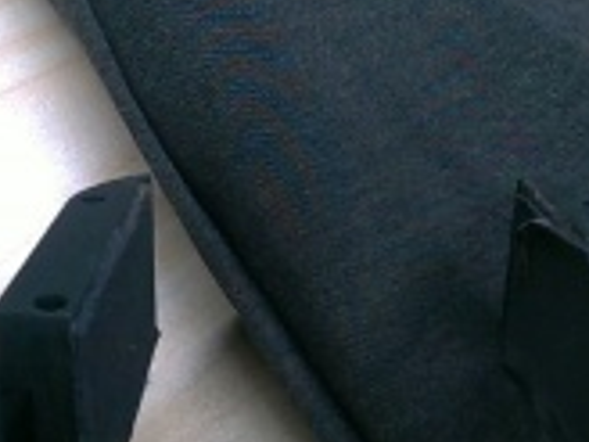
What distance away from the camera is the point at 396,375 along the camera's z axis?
0.331 feet

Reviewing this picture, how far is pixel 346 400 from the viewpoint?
0.326ft

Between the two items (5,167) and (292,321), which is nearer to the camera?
(292,321)

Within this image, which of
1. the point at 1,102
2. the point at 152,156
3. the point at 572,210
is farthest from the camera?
the point at 1,102

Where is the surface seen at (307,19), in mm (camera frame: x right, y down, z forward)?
(2, -35, 133)

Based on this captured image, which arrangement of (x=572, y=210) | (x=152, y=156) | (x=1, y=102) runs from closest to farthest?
(x=572, y=210)
(x=152, y=156)
(x=1, y=102)

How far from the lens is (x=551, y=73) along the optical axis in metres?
0.14

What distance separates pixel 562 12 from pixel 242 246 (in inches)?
3.26

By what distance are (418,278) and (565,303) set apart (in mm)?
26

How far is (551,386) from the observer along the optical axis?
91 mm

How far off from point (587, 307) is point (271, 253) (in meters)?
0.04

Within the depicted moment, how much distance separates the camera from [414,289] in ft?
0.36

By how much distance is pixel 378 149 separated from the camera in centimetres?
12.2

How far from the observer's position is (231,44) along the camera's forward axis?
0.409ft

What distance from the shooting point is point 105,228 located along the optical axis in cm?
8.8

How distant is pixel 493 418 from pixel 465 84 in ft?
0.20

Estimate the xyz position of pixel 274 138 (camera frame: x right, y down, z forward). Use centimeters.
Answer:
(-0.3, -1.2, 11.7)

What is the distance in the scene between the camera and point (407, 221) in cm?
11.6

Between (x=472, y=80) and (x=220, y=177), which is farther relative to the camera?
(x=472, y=80)

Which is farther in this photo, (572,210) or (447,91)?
(447,91)

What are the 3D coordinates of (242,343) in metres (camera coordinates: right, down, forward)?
(-0.007, 0.017, 0.108)

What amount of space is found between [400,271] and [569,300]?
28 millimetres
